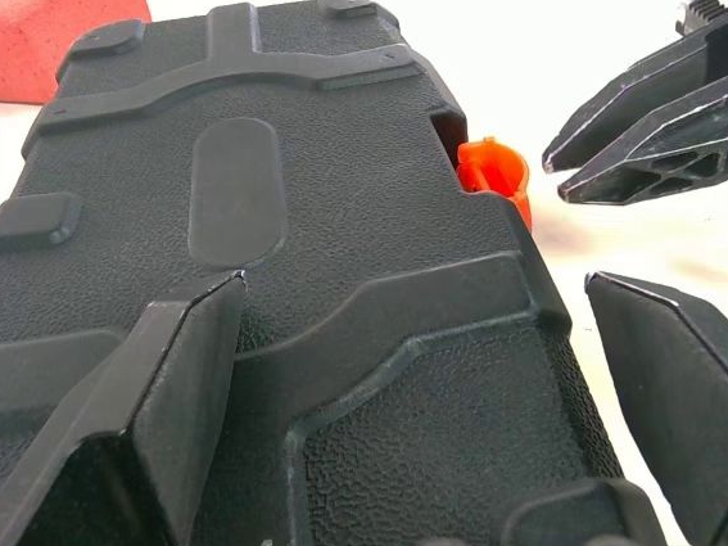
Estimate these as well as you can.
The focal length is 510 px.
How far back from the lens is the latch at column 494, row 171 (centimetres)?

That's 14.3 cm.

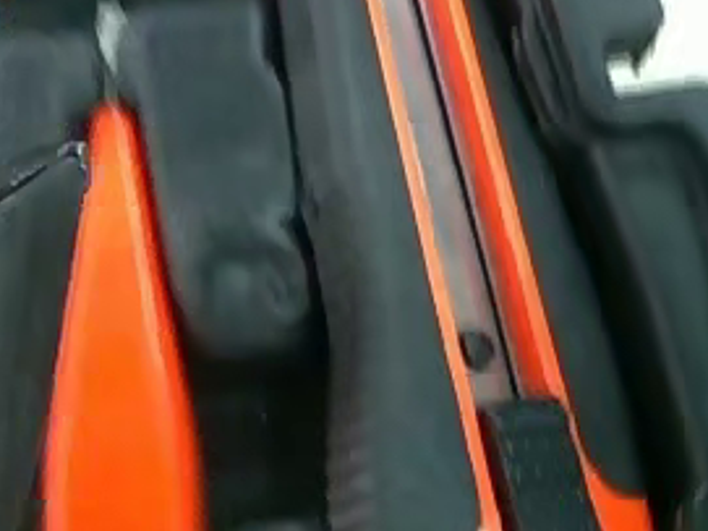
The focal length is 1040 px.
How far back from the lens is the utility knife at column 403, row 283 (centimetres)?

That's 12.9 cm.

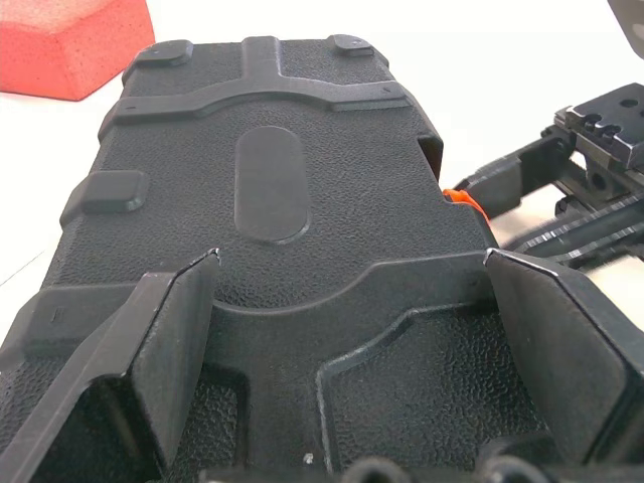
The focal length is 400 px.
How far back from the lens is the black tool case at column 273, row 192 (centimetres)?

That's 12.4 cm.

